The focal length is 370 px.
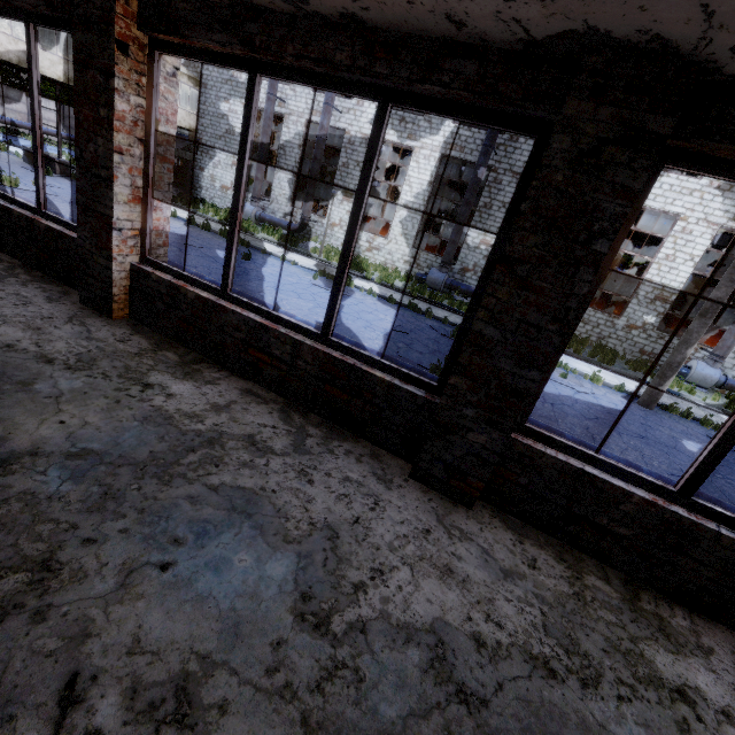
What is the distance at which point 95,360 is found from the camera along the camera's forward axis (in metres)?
3.57

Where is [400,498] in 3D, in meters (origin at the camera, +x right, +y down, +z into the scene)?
(0.27, 1.08, 3.03)

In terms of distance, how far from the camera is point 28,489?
7.18 feet

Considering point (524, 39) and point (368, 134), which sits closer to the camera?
point (524, 39)

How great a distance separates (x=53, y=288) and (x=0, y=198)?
183 centimetres

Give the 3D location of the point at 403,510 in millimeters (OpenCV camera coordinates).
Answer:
(288, 1137, 2922)

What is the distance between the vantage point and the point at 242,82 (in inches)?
934

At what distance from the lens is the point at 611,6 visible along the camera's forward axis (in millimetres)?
1743

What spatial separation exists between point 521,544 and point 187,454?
2726 mm

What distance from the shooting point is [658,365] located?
18.8 m

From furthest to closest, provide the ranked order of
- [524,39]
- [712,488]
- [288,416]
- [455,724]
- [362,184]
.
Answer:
[712,488], [288,416], [362,184], [524,39], [455,724]

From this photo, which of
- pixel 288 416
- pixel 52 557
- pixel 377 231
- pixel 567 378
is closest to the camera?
pixel 52 557

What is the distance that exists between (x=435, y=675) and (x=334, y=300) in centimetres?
283

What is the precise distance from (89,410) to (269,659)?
2349 mm

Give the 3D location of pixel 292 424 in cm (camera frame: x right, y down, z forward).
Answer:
(-72, 55, 354)

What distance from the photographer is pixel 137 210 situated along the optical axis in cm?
413

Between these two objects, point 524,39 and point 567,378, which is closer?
point 524,39

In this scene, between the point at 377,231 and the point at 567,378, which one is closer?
the point at 567,378

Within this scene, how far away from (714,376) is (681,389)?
9.61 feet

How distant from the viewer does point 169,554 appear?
6.84 feet

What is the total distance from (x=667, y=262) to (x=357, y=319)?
16.3 meters

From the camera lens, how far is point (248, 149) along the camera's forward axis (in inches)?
137

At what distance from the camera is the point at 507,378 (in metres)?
2.74
